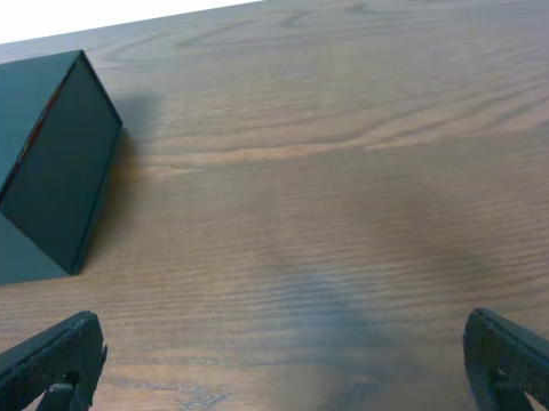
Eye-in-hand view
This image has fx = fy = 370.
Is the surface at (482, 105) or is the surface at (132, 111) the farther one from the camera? The surface at (132, 111)
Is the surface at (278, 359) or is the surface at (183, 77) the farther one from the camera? The surface at (183, 77)
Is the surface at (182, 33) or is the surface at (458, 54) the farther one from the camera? The surface at (182, 33)
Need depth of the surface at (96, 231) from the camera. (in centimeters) 30 cm
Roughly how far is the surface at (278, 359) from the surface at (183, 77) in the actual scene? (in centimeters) 34 cm
